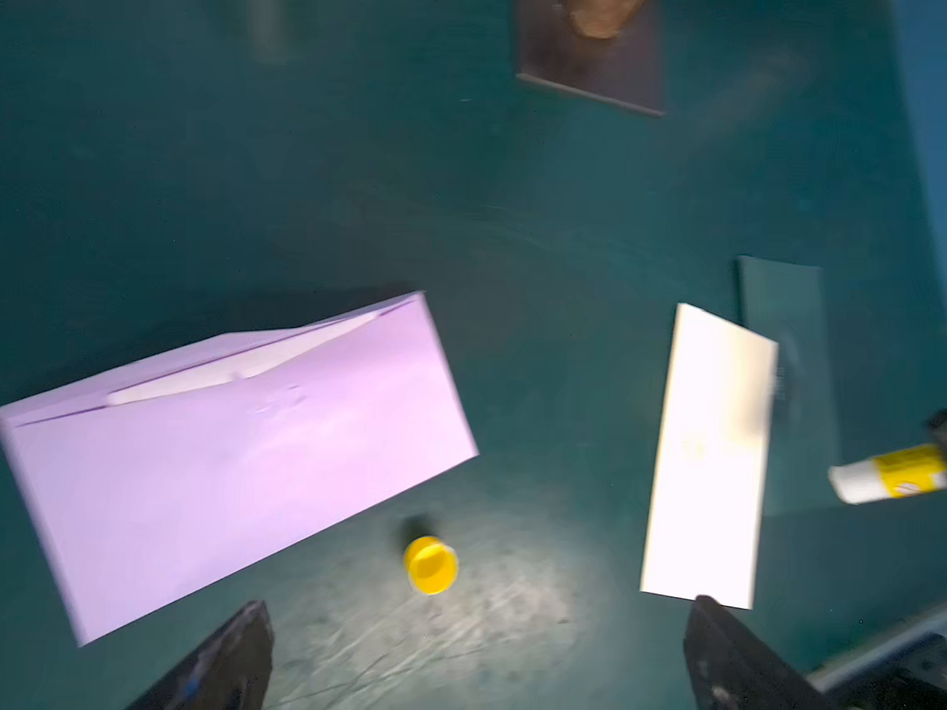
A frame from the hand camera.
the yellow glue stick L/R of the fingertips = right
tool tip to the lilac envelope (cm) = 20.3
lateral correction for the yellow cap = left
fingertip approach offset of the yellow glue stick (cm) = 14.4
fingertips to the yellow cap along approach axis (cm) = 10.8
